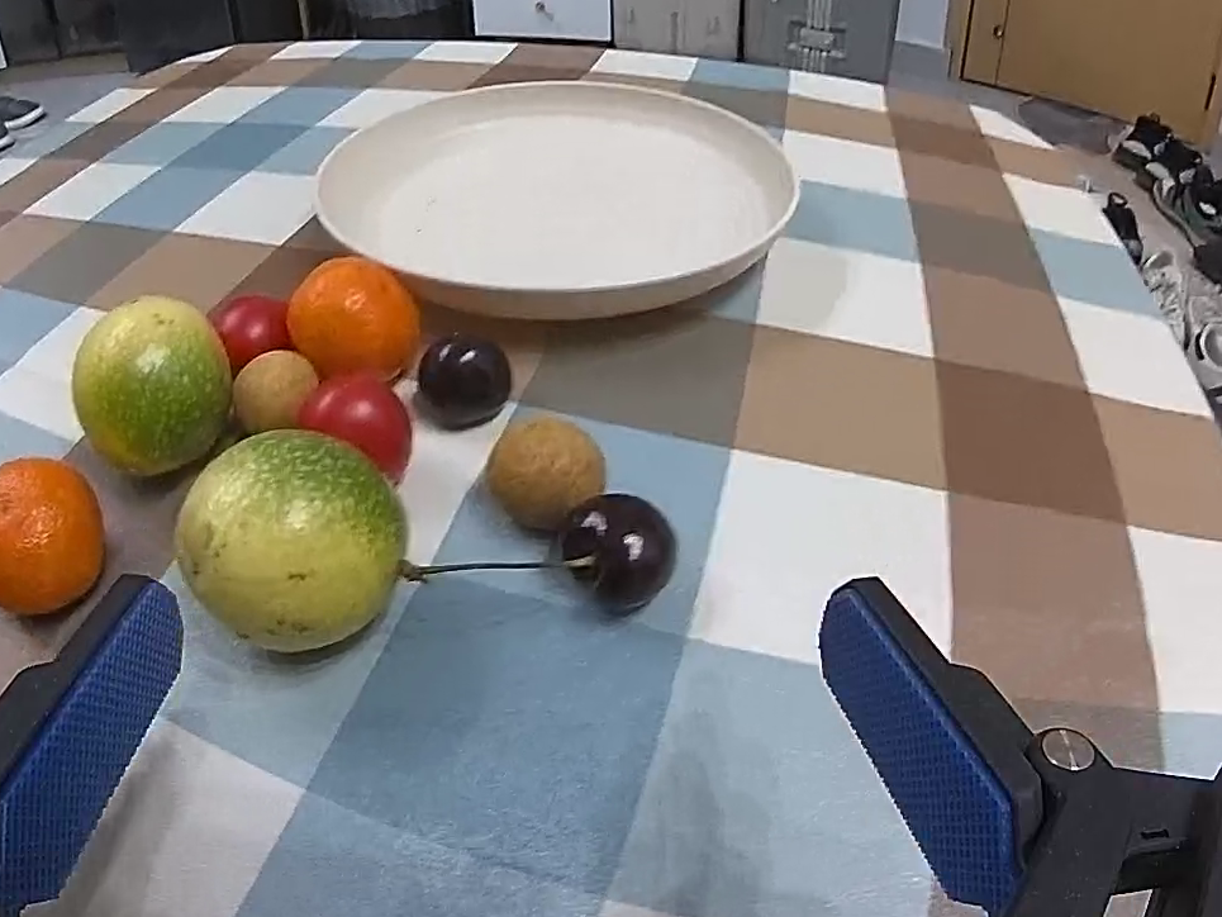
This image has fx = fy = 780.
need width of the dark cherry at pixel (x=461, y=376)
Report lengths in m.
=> 0.035m
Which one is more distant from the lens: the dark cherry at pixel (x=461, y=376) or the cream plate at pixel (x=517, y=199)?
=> the cream plate
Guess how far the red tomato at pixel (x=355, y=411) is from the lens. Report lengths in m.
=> 0.253m
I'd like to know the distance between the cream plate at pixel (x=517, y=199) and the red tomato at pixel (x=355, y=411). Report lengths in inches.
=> 8.5in
